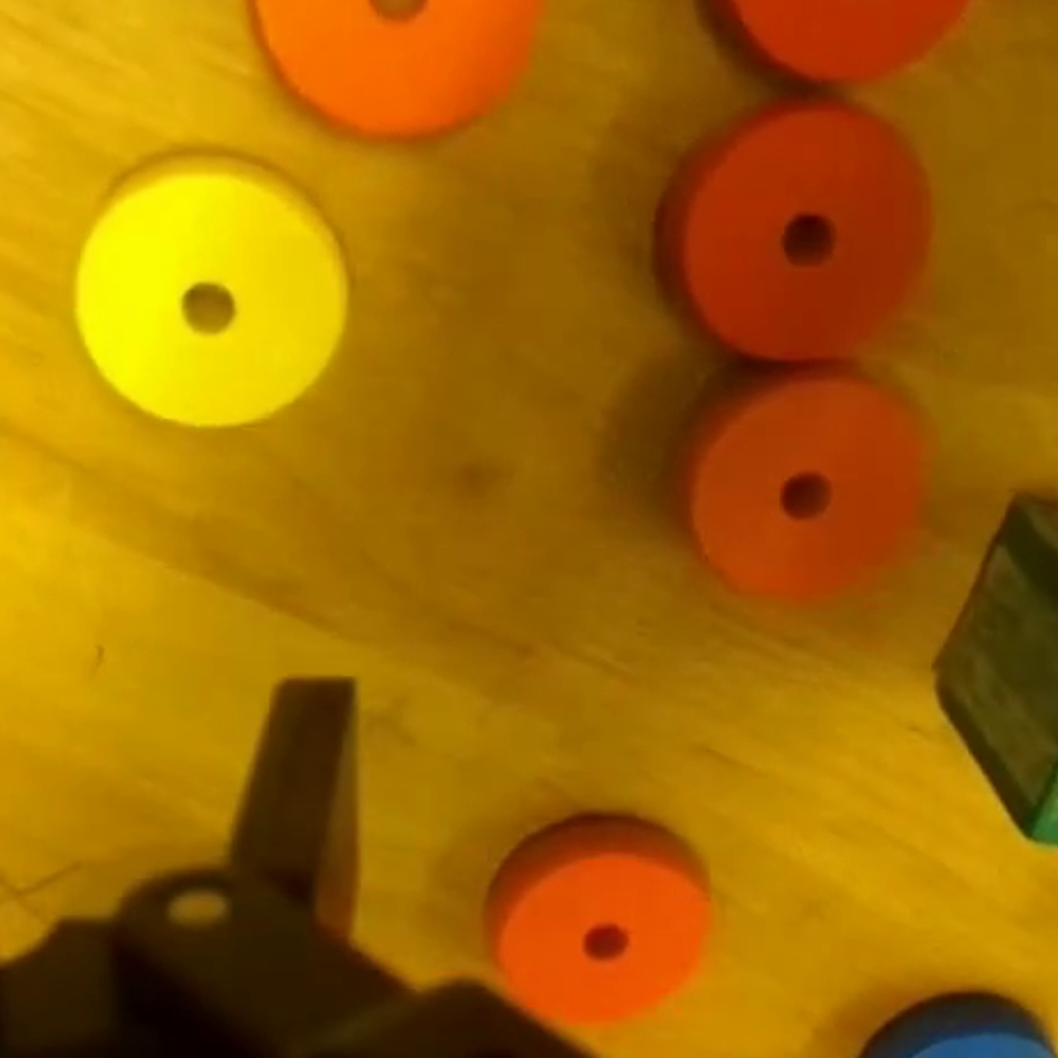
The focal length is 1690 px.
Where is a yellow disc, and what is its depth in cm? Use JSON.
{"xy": [208, 254], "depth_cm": 22.4}
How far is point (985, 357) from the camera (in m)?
0.25
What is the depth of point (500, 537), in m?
0.26
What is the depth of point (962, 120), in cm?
23.7
